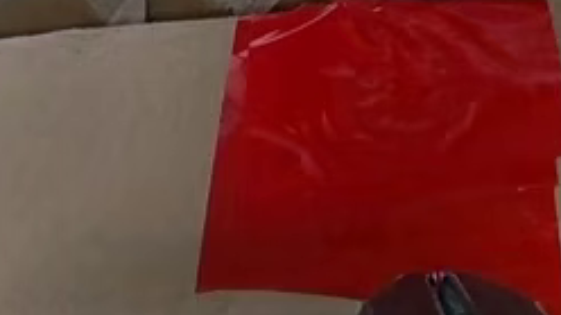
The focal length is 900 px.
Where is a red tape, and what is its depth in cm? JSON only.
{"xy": [396, 132], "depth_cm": 12.2}
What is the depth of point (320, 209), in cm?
11.7
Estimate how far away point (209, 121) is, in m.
0.127
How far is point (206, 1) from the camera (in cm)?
15.4
